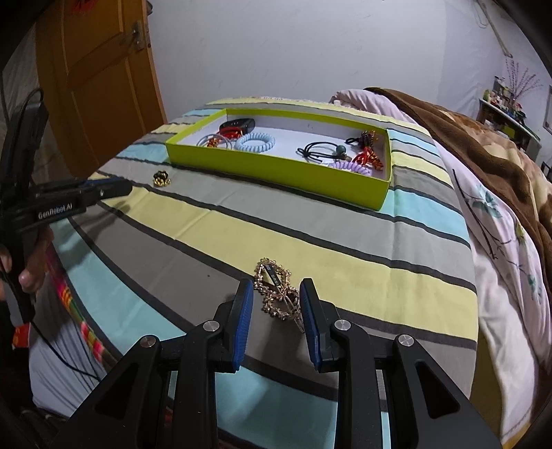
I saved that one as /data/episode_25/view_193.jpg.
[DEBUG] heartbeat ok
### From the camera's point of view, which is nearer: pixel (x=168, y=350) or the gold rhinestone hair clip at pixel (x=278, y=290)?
Pixel (x=168, y=350).

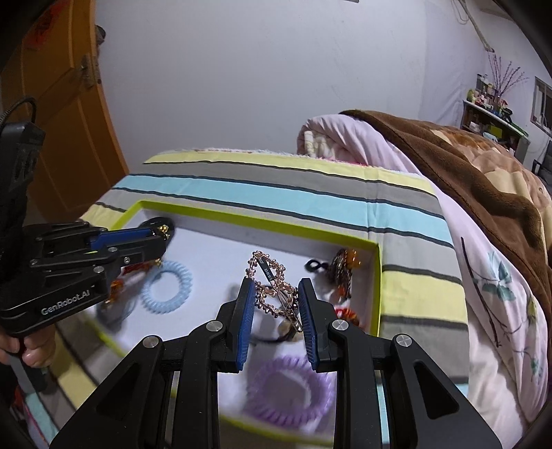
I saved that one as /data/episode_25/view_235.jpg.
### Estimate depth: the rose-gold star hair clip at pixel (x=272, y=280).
137 mm.

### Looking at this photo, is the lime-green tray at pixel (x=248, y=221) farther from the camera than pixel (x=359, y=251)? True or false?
True.

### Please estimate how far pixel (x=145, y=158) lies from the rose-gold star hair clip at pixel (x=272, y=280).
1402 mm.

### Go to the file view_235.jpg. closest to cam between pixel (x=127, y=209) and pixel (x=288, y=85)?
Pixel (x=127, y=209).

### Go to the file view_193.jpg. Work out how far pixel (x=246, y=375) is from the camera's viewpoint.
101 mm.

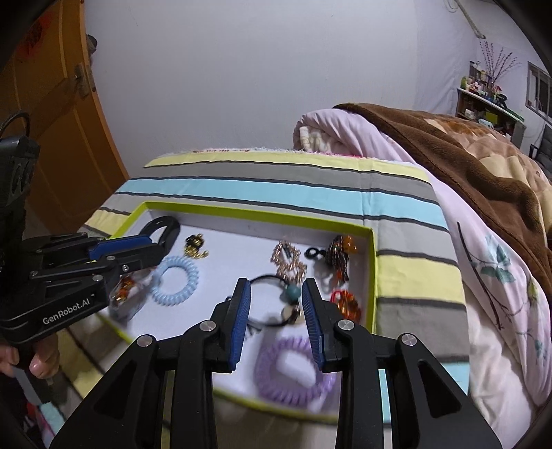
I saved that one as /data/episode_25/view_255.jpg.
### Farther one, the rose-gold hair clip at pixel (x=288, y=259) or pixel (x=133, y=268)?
The rose-gold hair clip at pixel (x=288, y=259).

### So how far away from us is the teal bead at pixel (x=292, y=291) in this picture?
165 mm.

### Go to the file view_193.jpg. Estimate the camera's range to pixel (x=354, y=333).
71 mm.

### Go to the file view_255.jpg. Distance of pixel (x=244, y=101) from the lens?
1053 mm.

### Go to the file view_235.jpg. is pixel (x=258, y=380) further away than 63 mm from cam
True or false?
True.

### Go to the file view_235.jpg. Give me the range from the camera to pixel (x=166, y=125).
1032 mm.

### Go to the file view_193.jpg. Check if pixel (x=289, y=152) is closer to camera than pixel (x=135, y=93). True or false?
True.

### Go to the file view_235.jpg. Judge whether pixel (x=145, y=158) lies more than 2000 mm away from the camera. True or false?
False.

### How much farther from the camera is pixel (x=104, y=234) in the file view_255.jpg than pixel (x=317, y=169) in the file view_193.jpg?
81 mm.

